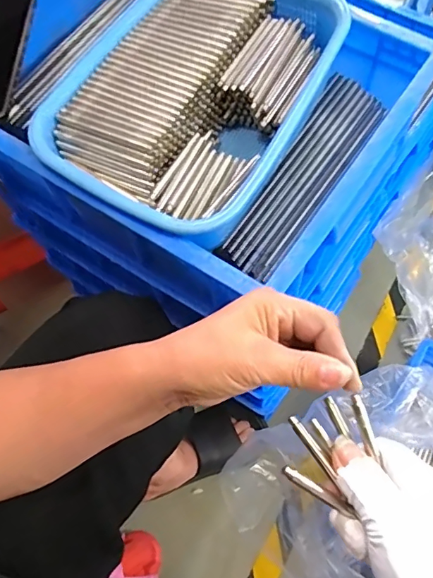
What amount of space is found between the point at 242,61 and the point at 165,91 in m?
0.09

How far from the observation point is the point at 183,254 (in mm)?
379

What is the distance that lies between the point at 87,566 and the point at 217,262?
30.5 cm

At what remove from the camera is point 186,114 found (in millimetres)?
455

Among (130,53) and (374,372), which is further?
(374,372)

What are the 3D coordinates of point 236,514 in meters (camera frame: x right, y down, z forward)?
(0.034, 0.366, 0.738)

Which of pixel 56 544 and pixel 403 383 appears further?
pixel 403 383

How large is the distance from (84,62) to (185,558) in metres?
0.68

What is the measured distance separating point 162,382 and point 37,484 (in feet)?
0.46

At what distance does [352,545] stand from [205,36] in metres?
0.46

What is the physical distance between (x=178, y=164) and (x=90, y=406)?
0.773 ft

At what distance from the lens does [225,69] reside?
0.48 metres

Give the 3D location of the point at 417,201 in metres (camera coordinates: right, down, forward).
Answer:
(0.368, -0.154, 0.872)

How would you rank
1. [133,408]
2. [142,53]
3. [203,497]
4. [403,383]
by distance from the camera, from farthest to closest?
[203,497] → [403,383] → [142,53] → [133,408]

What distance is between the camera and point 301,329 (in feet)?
0.97

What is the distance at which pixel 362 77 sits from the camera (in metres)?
0.52

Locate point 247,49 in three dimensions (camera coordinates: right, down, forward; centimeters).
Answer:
(3.2, -22.6, 48.6)

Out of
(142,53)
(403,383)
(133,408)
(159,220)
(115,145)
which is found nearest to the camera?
(133,408)

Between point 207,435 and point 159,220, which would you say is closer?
point 159,220

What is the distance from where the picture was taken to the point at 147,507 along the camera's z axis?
753 millimetres

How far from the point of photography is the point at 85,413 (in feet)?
1.03

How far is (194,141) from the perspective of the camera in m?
0.46

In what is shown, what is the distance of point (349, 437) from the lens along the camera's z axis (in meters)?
0.28
